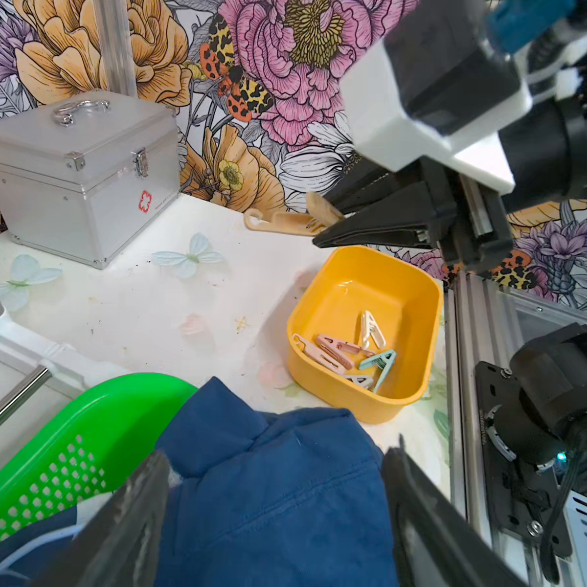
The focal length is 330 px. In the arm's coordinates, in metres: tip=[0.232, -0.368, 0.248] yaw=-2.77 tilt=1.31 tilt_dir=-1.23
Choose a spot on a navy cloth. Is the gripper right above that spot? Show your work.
Navy cloth: at (268, 499)
Where the gripper would land: (251, 560)
Gap right in the picture ~ 0.008 m
Gap up in the picture ~ 0.026 m
Picture right, in the arm's axes = (cos(yaw), sin(yaw)) = (cos(-2.77), sin(-2.77)) = (-0.932, -0.363)
Picture up, in the arm's axes = (-sin(yaw), cos(yaw)) = (0.363, -0.932)
Move = gap right * picture right + gap up * picture up = 0.008 * (-0.932, -0.363) + 0.026 * (0.363, -0.932) = (0.002, -0.027) m
Goal = tip + move = (0.232, -0.368) + (0.002, -0.027) = (0.234, -0.395) m
Length of the move = sqrt(0.002**2 + (-0.027)**2) = 0.027 m
Lined up (within 0.02 m)? 0.027 >= 0.02, so no
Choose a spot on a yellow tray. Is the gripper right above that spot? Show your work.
Yellow tray: at (331, 396)
Where the gripper would land: (251, 560)
Gap right in the picture ~ 0.090 m
Gap up in the picture ~ 0.163 m
Picture right, in the arm's axes = (cos(yaw), sin(yaw)) = (cos(-2.77), sin(-2.77)) = (-0.932, -0.363)
Picture up, in the arm's axes = (-sin(yaw), cos(yaw)) = (0.363, -0.932)
Move = gap right * picture right + gap up * picture up = 0.090 * (-0.932, -0.363) + 0.163 * (0.363, -0.932) = (-0.025, -0.185) m
Goal = tip + move = (0.232, -0.368) + (-0.025, -0.185) = (0.207, -0.553) m
Length of the move = sqrt((-0.025)**2 + (-0.185)**2) = 0.187 m
Lined up (within 0.02 m)? 0.187 >= 0.02, so no
